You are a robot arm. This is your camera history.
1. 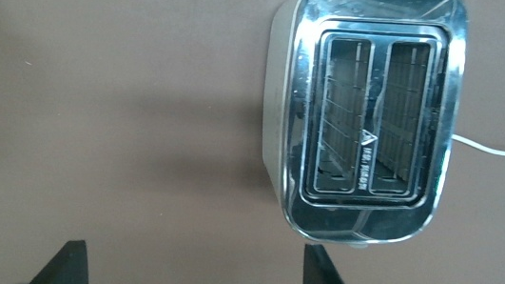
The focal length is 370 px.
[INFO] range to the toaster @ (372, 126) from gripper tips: 22.8 cm.
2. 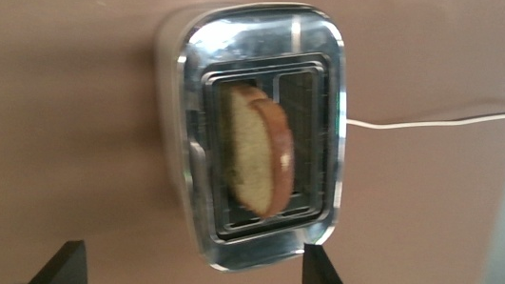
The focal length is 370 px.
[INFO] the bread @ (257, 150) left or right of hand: Right.
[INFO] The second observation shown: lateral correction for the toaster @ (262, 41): Right.
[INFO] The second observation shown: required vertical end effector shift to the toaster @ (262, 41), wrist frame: Up: 10.5 cm.
